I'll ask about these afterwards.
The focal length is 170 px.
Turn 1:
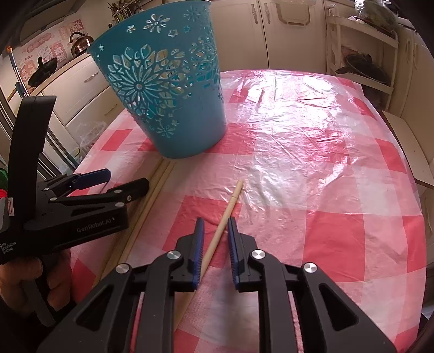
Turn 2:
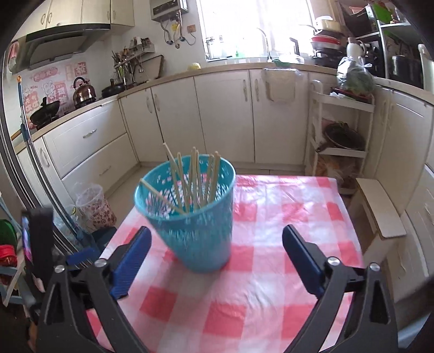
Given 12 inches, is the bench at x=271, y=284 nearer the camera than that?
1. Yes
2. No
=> 1
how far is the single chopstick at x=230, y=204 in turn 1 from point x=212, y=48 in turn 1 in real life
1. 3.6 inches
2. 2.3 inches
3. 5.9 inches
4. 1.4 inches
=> 3
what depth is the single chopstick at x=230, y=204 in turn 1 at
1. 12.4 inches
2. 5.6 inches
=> 2
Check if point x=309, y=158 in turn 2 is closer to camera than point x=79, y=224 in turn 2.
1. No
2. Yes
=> 1
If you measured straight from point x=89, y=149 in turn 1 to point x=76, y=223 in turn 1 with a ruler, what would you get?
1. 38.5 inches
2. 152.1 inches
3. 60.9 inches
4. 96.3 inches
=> 1
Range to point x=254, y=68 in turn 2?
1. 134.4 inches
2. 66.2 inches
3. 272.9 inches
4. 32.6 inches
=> 4
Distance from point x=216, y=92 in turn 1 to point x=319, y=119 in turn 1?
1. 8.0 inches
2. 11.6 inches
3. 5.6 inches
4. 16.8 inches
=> 3
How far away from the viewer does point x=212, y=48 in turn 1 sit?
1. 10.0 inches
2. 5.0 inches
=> 2
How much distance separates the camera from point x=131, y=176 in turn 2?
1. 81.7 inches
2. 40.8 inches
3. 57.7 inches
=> 3
